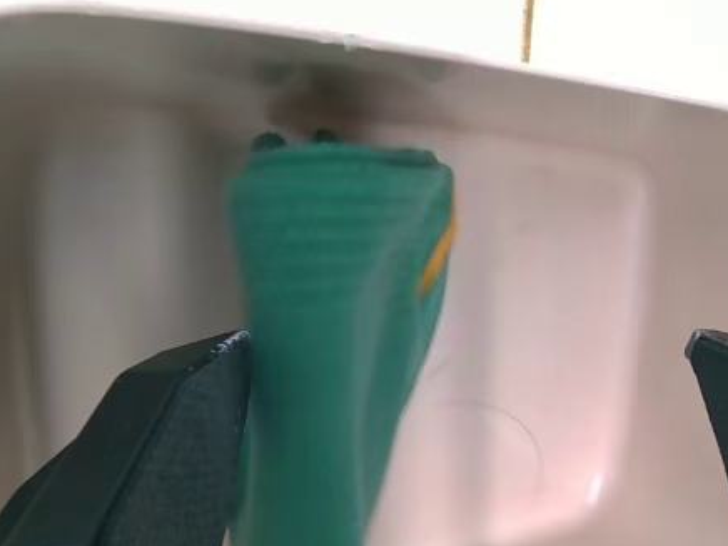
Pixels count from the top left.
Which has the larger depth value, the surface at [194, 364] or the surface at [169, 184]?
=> surface at [169, 184]
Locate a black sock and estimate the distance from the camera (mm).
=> Not visible.
